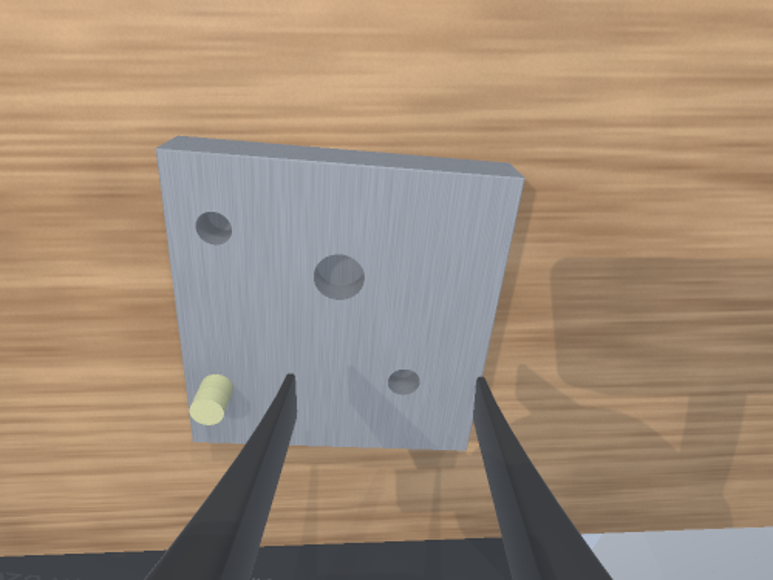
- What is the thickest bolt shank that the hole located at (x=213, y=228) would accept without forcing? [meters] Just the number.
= 0.01
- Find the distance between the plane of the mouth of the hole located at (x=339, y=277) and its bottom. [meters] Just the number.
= 0.01
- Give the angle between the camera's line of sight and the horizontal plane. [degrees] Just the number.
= 62
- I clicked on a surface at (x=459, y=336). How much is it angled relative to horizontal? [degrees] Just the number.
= 0
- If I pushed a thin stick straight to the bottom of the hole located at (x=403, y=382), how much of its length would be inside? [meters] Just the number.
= 0.01
